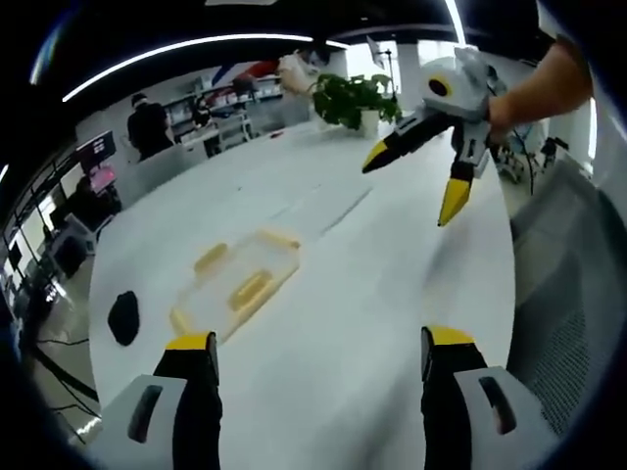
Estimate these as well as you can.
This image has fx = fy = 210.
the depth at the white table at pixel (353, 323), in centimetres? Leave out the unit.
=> 20
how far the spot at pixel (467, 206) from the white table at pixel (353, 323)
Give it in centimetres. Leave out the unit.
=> 32
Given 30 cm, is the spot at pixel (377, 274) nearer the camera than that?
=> Yes.
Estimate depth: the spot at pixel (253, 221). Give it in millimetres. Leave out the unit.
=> 367
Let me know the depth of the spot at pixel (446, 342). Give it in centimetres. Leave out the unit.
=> 8
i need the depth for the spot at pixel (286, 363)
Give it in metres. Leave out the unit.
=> 0.17
